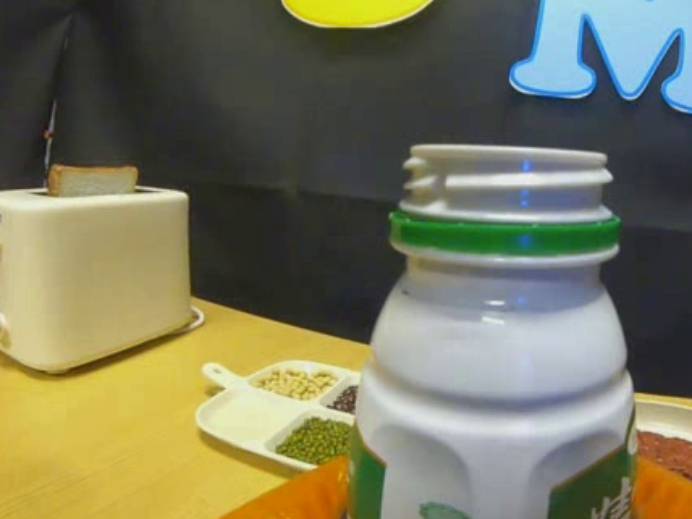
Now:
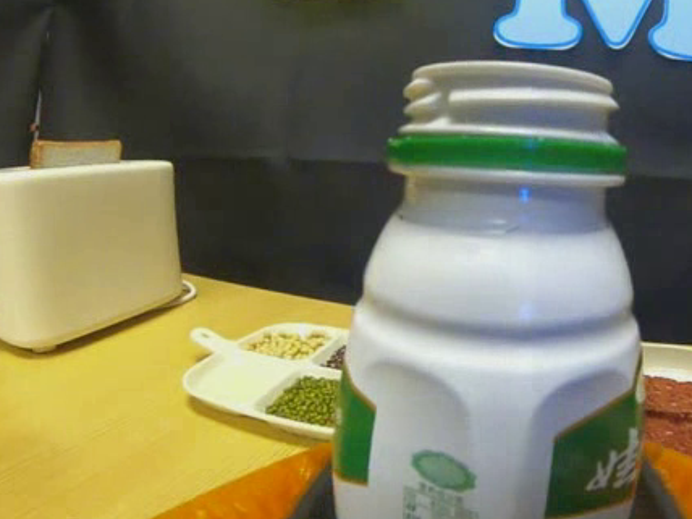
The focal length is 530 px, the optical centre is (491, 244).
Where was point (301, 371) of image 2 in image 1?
[309, 411]
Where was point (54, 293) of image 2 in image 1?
[69, 319]
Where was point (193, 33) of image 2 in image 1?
[212, 55]
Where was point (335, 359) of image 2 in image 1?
[342, 401]
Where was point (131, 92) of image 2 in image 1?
[147, 109]
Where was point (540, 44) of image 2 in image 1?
[554, 91]
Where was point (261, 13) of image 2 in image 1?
[280, 39]
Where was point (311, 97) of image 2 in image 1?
[326, 130]
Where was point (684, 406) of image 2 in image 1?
[669, 462]
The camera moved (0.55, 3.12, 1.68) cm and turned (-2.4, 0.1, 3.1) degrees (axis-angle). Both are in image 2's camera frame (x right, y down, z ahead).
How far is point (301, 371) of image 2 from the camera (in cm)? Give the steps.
In image 1: (309, 411)
Lens distortion: too large to triangulate
Depth ~ 33.1 cm
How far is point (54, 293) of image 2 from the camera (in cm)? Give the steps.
In image 1: (69, 319)
Lens distortion: too large to triangulate
Depth ~ 31.8 cm
